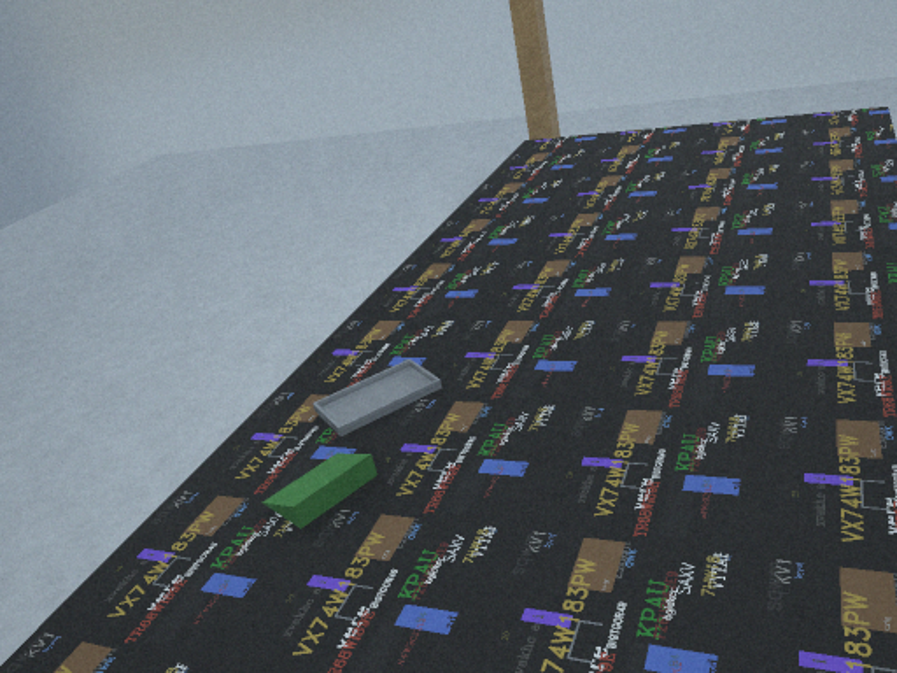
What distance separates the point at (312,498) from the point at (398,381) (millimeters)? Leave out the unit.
240
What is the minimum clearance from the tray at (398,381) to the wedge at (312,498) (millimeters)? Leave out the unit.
32
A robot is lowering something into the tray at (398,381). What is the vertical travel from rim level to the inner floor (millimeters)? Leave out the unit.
8
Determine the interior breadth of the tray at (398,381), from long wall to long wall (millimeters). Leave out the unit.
68
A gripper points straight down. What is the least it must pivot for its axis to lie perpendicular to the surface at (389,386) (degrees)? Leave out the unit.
1
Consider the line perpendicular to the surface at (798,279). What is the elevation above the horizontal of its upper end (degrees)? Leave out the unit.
90
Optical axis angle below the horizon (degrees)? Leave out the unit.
26
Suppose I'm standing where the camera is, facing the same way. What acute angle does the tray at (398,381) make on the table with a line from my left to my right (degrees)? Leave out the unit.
31
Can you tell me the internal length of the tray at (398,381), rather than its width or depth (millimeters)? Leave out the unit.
126
